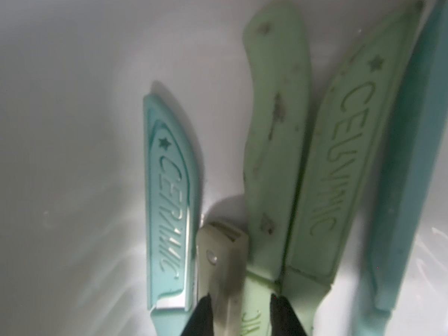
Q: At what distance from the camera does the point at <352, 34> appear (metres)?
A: 0.066 m
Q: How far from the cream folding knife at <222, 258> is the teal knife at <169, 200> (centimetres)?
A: 2.8 cm
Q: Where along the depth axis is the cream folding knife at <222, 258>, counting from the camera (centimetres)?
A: 8.3 cm
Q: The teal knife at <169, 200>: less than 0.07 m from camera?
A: no
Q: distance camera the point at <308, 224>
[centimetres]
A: 8.0 cm
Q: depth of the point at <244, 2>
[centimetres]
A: 6.7 cm
